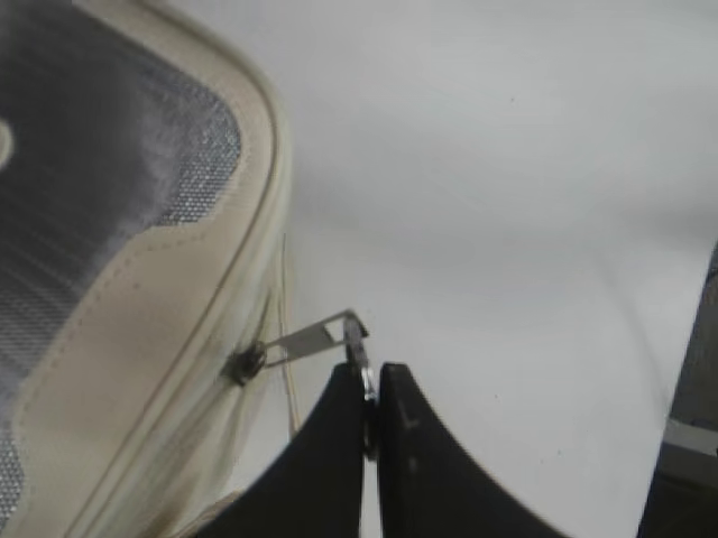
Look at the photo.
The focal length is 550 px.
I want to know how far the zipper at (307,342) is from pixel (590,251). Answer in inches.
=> approximately 6.4 inches
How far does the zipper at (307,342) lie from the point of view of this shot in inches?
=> approximately 10.8 inches
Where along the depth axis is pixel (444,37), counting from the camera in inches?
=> approximately 13.9 inches
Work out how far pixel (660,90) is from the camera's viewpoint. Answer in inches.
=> approximately 13.7 inches
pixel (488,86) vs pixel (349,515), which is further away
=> pixel (488,86)
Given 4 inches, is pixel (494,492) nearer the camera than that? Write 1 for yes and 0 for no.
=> 1
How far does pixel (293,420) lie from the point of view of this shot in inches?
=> approximately 10.3 inches
